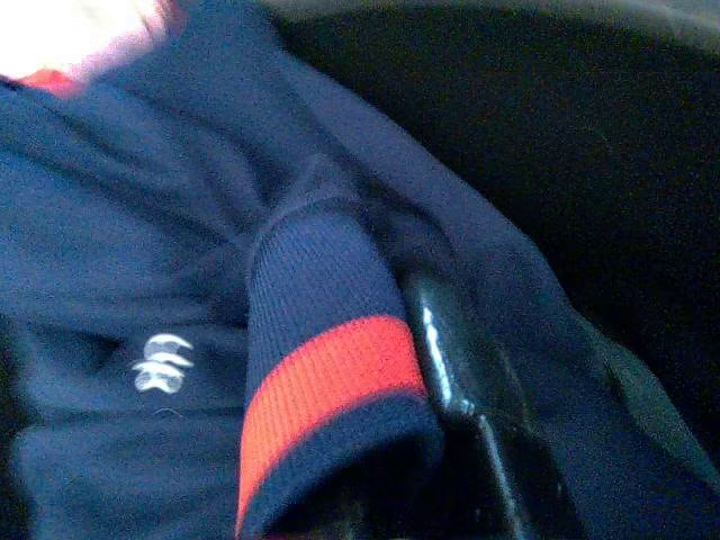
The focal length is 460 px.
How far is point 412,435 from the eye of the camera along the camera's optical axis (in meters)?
0.053

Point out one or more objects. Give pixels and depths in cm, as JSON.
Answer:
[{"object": "small white logo", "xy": [162, 361], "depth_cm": 9.5}]

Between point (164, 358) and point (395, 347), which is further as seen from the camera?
point (164, 358)

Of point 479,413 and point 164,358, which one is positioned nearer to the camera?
point 479,413

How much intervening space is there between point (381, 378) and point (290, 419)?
0.040 feet

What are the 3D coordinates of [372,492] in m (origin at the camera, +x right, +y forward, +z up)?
(0.001, 0.054, -0.028)

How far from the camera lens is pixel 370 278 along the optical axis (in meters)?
0.067

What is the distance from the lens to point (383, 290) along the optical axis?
66 mm

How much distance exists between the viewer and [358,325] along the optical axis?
0.194ft

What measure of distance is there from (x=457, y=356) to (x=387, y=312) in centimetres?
1.1

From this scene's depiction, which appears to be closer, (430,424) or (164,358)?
(430,424)

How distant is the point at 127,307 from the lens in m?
0.098

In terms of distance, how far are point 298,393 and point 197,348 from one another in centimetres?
4.8

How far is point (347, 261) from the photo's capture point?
0.068 m

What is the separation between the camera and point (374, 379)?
5.5 centimetres

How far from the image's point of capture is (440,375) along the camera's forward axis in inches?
2.35

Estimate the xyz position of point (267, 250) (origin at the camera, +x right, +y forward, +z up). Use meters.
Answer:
(-0.015, 0.073, 0.002)
